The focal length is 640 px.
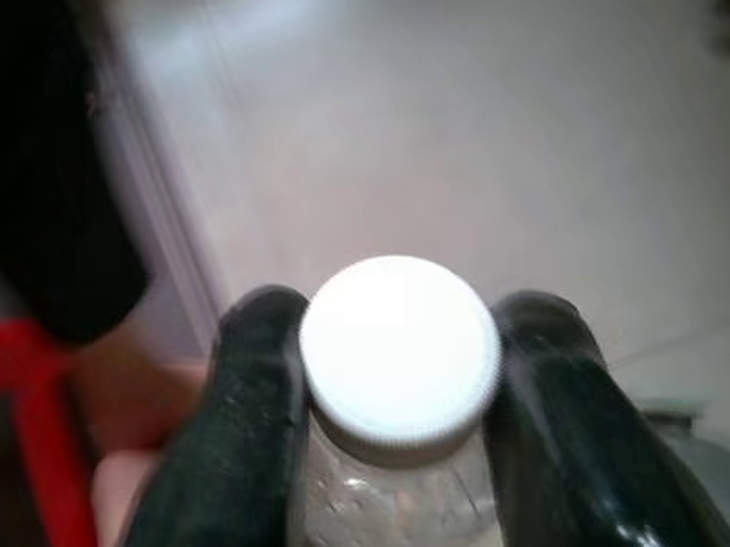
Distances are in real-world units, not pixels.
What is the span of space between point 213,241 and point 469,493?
673mm

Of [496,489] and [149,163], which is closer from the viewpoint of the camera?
[496,489]

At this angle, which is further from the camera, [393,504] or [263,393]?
[393,504]

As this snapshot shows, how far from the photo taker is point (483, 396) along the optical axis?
0.254 feet

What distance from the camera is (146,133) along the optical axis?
30.70 inches

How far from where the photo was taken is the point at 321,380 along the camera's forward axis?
78 millimetres

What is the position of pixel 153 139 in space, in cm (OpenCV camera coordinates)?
(-25.9, -16.4, 77.4)

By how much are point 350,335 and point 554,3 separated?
864mm

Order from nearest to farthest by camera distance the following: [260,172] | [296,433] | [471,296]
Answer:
[296,433] → [471,296] → [260,172]

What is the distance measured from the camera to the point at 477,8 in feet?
2.693

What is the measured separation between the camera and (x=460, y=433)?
0.076m

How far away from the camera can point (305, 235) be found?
2.368 ft

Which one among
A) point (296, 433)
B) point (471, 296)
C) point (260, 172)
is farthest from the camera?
point (260, 172)

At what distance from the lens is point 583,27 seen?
828mm

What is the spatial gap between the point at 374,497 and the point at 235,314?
3.8 cm

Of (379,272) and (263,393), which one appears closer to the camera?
(263,393)

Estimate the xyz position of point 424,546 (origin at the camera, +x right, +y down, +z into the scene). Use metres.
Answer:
(0.011, 0.049, 0.111)

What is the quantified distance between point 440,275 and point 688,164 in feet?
2.749

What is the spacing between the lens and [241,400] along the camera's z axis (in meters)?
0.066

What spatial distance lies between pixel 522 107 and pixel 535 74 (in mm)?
51

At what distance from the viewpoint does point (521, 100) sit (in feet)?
2.625

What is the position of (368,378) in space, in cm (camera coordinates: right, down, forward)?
(0.0, 1.3, 7.9)

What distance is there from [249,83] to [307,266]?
0.237 meters
